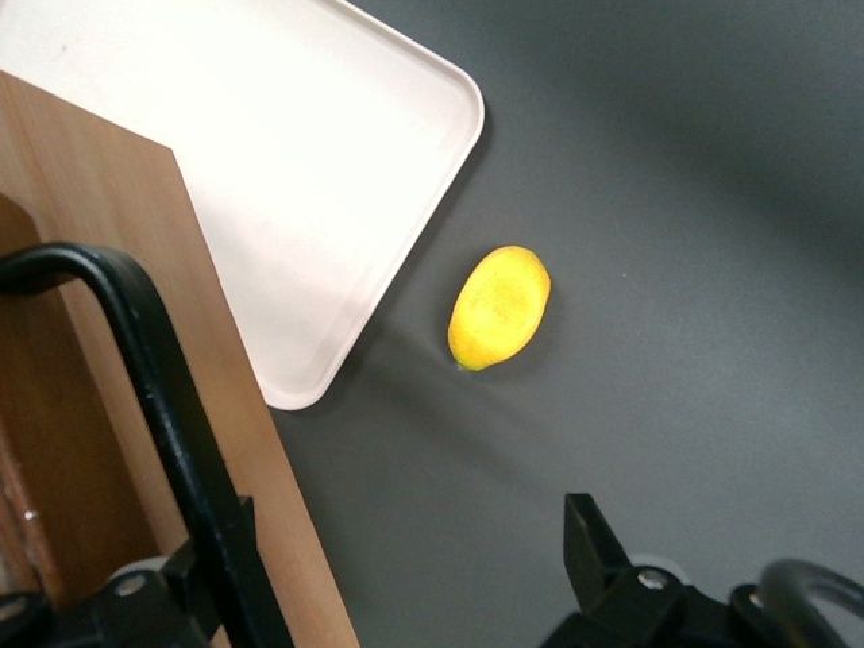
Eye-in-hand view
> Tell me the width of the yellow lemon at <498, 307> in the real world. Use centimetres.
5.3 centimetres
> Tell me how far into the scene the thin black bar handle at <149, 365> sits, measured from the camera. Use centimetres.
10.7 centimetres
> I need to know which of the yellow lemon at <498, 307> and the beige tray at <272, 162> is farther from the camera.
The beige tray
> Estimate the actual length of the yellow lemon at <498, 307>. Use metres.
0.085 metres
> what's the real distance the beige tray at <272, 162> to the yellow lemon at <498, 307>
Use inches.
7.7 inches
